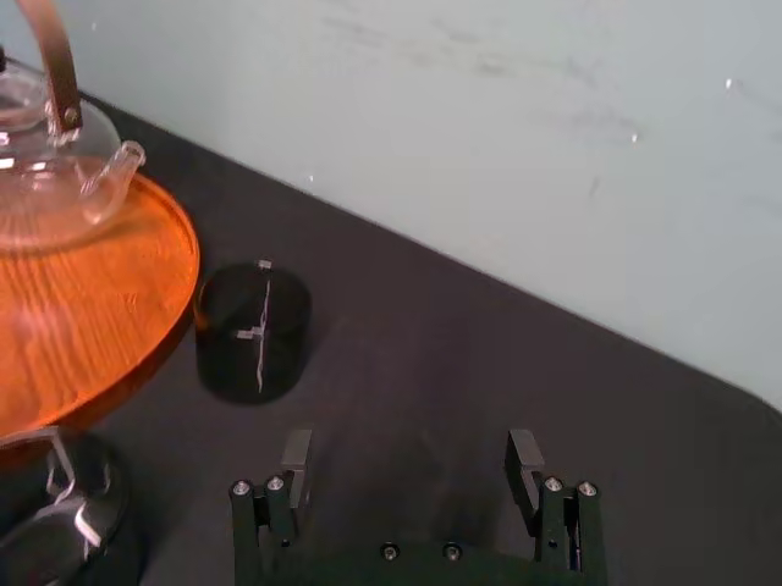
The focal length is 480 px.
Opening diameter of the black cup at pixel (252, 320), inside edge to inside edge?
6cm.
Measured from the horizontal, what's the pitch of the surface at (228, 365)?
89°.
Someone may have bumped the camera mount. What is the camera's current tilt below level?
37°.
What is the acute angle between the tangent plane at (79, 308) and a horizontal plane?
1°.
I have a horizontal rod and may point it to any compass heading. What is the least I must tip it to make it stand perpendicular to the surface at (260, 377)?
2°.
